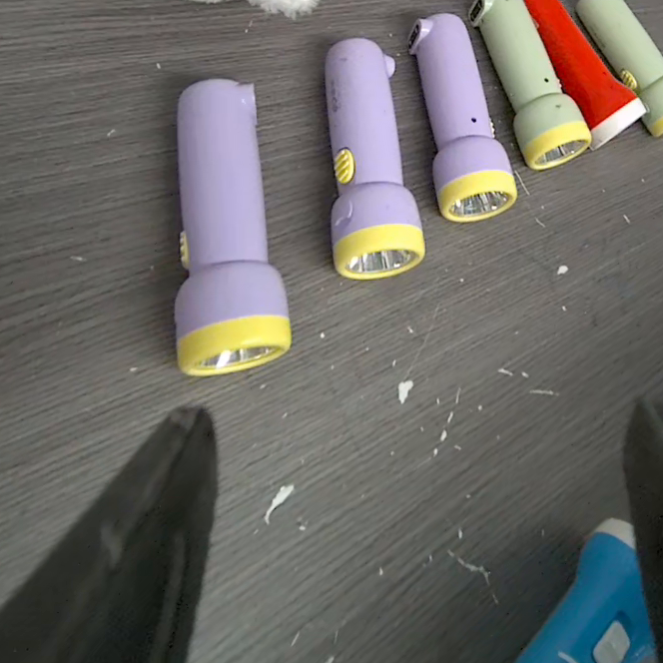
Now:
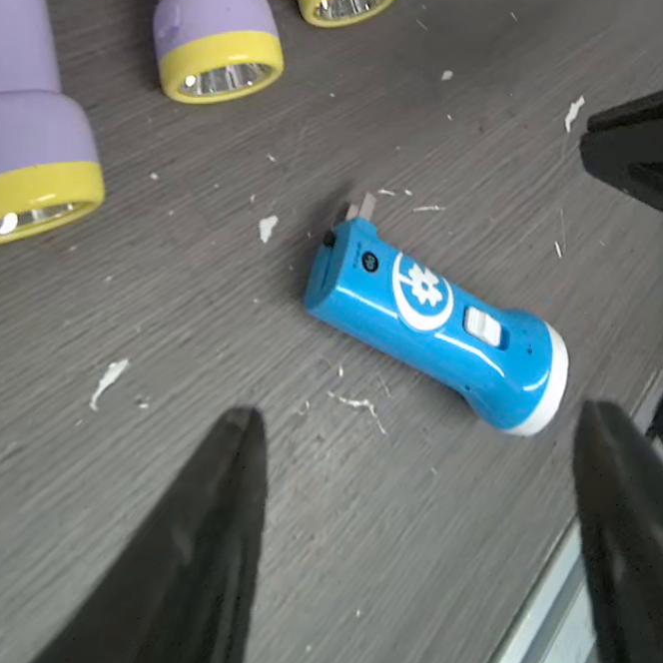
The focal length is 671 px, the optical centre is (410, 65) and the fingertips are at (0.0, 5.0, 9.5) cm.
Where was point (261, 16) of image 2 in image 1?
[409, 212]
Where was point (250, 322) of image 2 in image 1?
[387, 471]
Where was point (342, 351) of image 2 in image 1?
[462, 514]
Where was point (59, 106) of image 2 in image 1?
[266, 273]
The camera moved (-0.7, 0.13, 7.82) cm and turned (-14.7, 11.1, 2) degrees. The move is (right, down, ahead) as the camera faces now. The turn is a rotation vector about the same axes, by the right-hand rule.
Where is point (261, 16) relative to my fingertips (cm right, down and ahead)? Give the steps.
In image 1: (409, 212)
Lens distortion: small, but non-square pixels can throw off triangulation
Depth ≈ 25.2 cm
Right of the camera = (x - centre x) × depth / focal length = (261 - 410) × 25.2 / 671 = -5.6 cm
Down from the camera = (y - centre y) × depth / focal length = (16 - 65) × 25.2 / 671 = -1.8 cm
Offset = (right, down, depth) - fingertips = (-5.6, -1.8, 25.2) - (0.0, 5.0, 9.5) = (-5.6, -6.8, 15.7) cm
Between the fingers? no
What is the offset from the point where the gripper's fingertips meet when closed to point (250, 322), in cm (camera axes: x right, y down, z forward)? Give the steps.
In image 1: (387, 471)
Lens distortion: small, but non-square pixels can throw off triangulation
Depth ≈ 25.6 cm
Right of the camera ≈ -6.1 cm
Down from the camera ≈ 9.2 cm
Offset = (right, down, depth) - fingertips = (-6.1, 9.2, 25.6) - (0.0, 5.0, 9.5) = (-6.1, 4.2, 16.1) cm
Between the fingers? no
